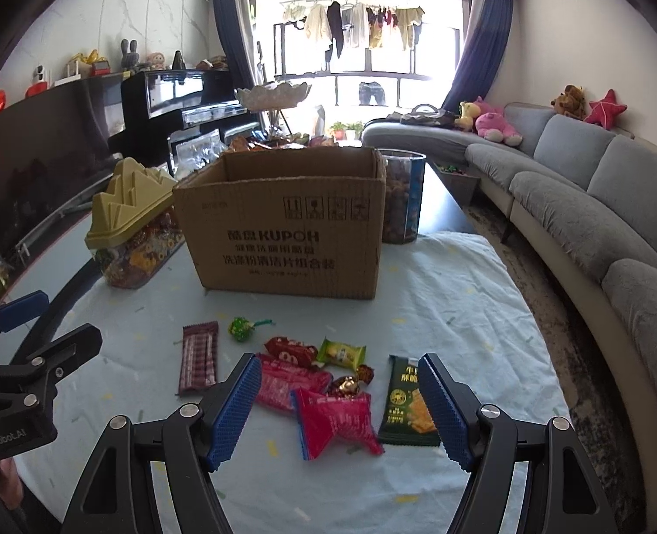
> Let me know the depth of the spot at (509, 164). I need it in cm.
Roughly 106.8 cm.
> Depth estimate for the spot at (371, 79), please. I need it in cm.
Roughly 327.8 cm.
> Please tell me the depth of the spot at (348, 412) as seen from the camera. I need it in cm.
Roughly 17.1 cm.
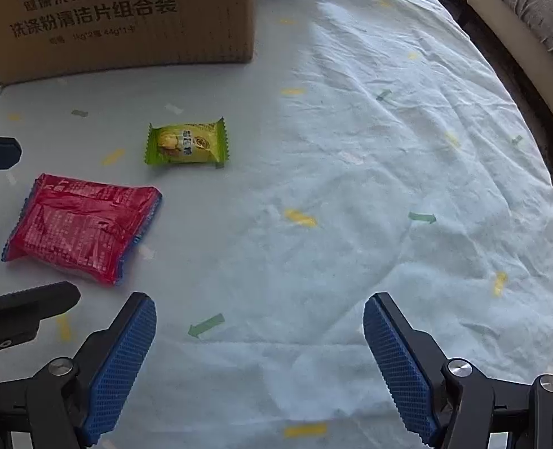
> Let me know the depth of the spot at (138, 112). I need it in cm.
Roughly 19.9 cm.
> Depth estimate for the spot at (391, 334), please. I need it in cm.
Roughly 9.5 cm.
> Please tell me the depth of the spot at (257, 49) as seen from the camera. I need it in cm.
Roughly 23.4 cm.
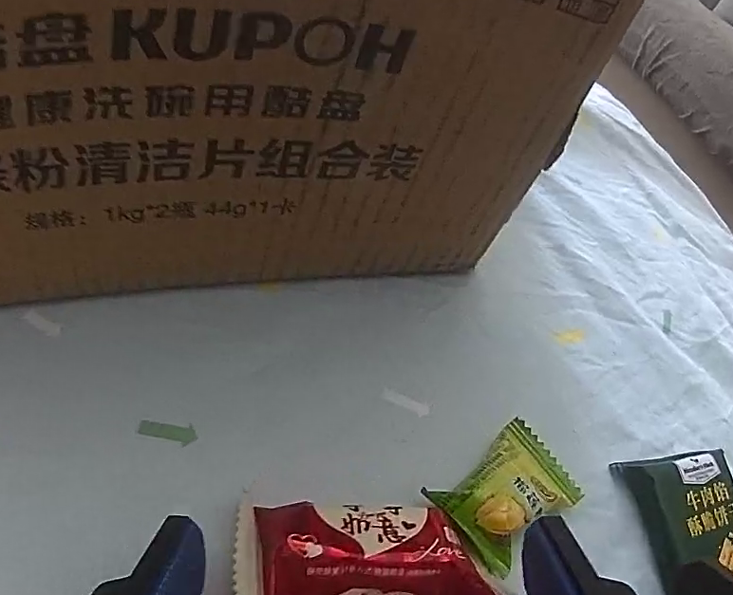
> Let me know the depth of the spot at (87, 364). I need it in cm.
Roughly 14.8 cm.
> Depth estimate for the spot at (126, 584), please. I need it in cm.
Roughly 8.4 cm.
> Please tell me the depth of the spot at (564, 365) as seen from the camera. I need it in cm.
Roughly 19.7 cm.
